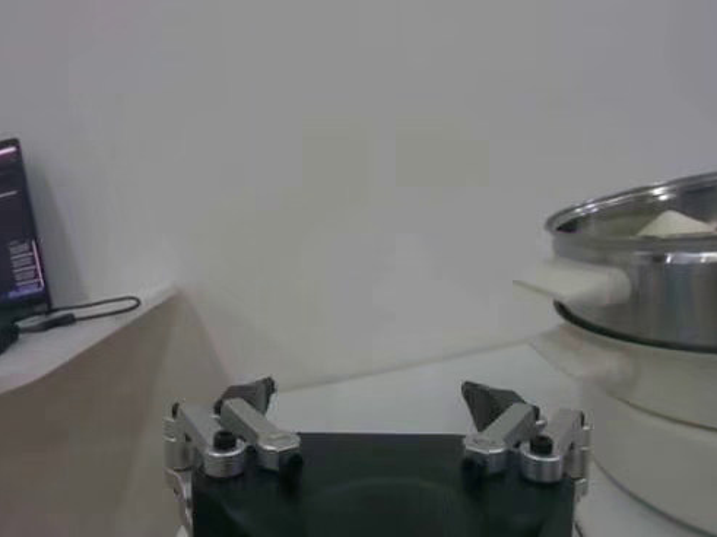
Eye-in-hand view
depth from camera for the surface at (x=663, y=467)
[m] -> 0.325 m
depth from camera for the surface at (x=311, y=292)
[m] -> 0.726 m
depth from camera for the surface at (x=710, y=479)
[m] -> 0.307 m
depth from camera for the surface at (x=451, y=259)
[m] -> 0.720 m
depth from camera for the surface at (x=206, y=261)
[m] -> 0.720 m
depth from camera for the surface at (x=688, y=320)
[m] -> 0.288 m
